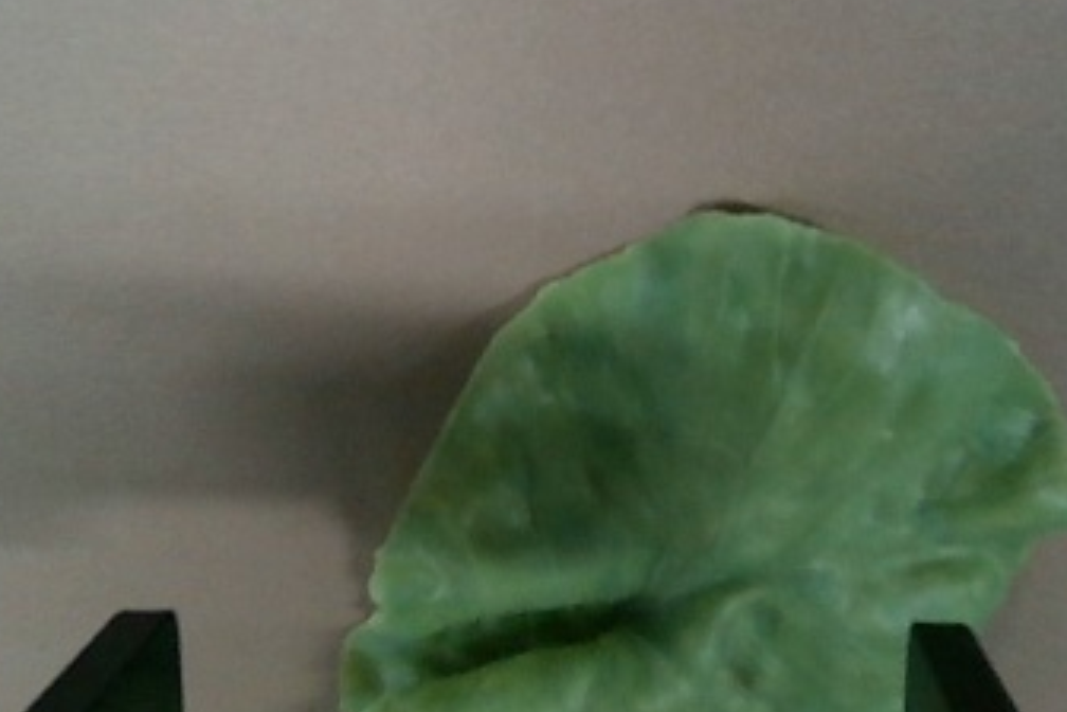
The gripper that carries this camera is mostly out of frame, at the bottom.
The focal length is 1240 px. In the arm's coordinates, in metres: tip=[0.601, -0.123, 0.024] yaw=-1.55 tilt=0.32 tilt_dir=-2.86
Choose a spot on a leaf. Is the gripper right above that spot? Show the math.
Leaf: pixel (709, 522)
Going straight down, the gripper lands at: (540, 570)
Offset right in the image ≈ 0.026 m
Offset up in the image ≈ 0.006 m
Image right, in the arm's axes = (cos(yaw), sin(yaw)) = (cos(-1.55), sin(-1.55)) = (0.021, -1.000)
Image up, in the arm's axes = (-sin(yaw), cos(yaw)) = (1.000, 0.021)
Move = offset right × image right + offset up × image up = 0.026 × (0.021, -1.000) + 0.006 × (1.000, 0.021) = (0.007, -0.026) m
Goal = tip + move = (0.601, -0.123) + (0.007, -0.026) = (0.608, -0.149) m
Distance to move = √(0.007² + (-0.026)²) = 0.027 m
Lined up (within 0.02 m)? 0.027 ≥ 0.02, so no
